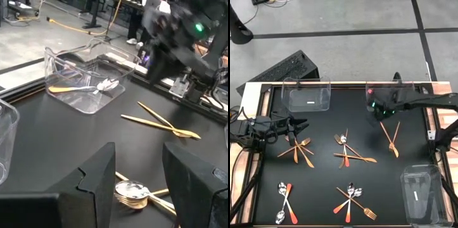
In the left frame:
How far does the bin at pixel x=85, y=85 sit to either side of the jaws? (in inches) 3.8 in to the left
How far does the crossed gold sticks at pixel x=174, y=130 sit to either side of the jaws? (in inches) 5.1 in to the right
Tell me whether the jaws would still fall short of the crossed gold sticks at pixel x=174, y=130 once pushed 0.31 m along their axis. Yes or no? yes
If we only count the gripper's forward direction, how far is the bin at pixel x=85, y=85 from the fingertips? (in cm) approx. 38.9 cm
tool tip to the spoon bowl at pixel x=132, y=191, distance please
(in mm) approx. 244 mm
